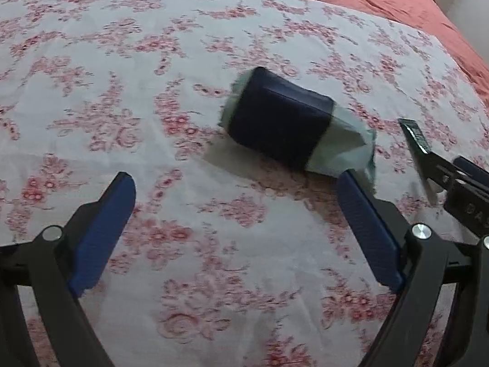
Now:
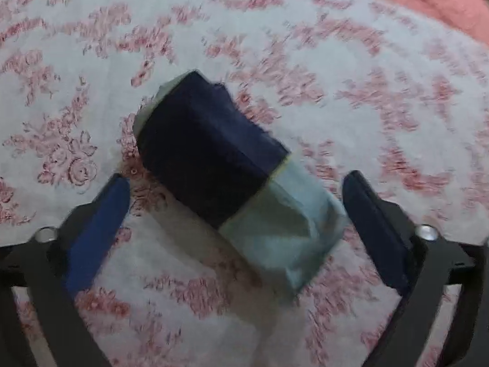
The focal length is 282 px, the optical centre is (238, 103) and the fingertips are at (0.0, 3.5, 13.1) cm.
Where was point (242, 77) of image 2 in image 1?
[238, 64]
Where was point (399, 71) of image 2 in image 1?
[352, 55]
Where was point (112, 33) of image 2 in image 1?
[128, 39]
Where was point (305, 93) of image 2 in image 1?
[284, 71]
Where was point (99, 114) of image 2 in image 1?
[134, 96]
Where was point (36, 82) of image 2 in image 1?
[69, 79]
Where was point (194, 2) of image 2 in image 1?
[188, 15]
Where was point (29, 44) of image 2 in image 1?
[53, 51]
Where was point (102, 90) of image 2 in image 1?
[132, 79]
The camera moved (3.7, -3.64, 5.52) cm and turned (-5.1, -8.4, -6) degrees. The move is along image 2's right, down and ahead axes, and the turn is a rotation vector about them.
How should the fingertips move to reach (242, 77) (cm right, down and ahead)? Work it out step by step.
Same point in image 1: (238, 64)
Lens distortion: small
Without the rotation = (238, 64) rotated by (5.1, 8.4, 6) degrees = (286, 40)
Disparity in x = 286 − 242 = 44 px
Pixels from centre = 286 − 238 = 48 px
Depth = (focal length × move right − pixels from centre × move ahead) ÷ disparity = (282 × 3.7 − 48 × 5.52) ÷ 44 = (1043.4 − 264.96) ÷ 44 = 778.44 ÷ 44 = 17.7 cm
Right of the camera = (x − centre x) × depth ÷ focal length = (242 − 238) × 17.7 ÷ 282 = 0.3 cm
Down from the camera = (y − centre y) × depth ÷ focal length = (77 − 103) × 17.7 ÷ 282 = -1.6 cm
Offset = (right, down, depth) − fingertips = (0.3, -1.6, 17.7) − (0.0, 3.5, 13.1) = (0.3, -5.1, 4.6) cm
If I closed now, would that point be between the fingertips? no
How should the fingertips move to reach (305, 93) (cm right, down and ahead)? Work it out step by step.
Same point in image 1: (284, 71)
Lens distortion: small
Without the rotation = (284, 71) rotated by (5.1, 8.4, 6) degrees = (333, 51)
Disparity in y = 51 − 93 = -42 px
Pixels from centre = 51 − 103 = -52 px
Depth = (focal length × move down − pixels from centre × move ahead) ÷ disparity = (282 × (-3.64) − (-52) × 5.52) ÷ (-42) = (-1026.48 − (-287.04)) ÷ (-42) = -739.44 ÷ (-42) = 17.6 cm
Right of the camera = (x − centre x) × depth ÷ focal length = (305 − 238) × 17.6 ÷ 282 = 4.2 cm
Down from the camera = (y − centre y) × depth ÷ focal length = (93 − 103) × 17.6 ÷ 282 = -0.6 cm
Offset = (right, down, depth) − fingertips = (4.2, -0.6, 17.6) − (0.0, 3.5, 13.1) = (4.2, -4.1, 4.5) cm
If I closed now, would that point be between the fingertips? no
